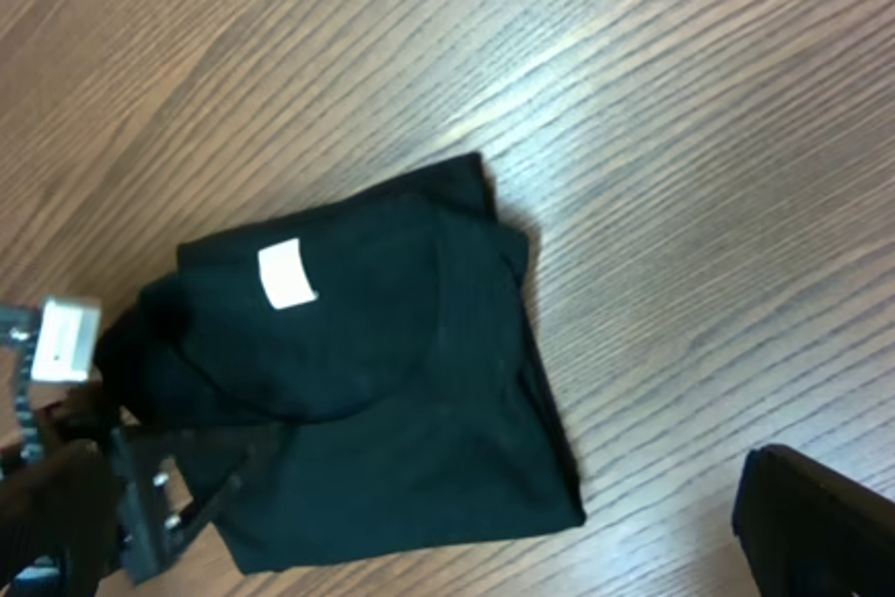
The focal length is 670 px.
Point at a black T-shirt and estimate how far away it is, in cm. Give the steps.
Location: (424, 462)
Edges: (294, 215), (367, 556)
Apparent size = √((367 - 294)² + (556 - 215)²) = 349 px
Actual size ≈ 20.2 cm
Distance = focal length × actual size / apparent size = 670 × 20.2 / 349 = 38.8 cm
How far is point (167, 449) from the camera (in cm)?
30.5
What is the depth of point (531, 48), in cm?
34.5
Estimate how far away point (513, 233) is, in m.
0.346
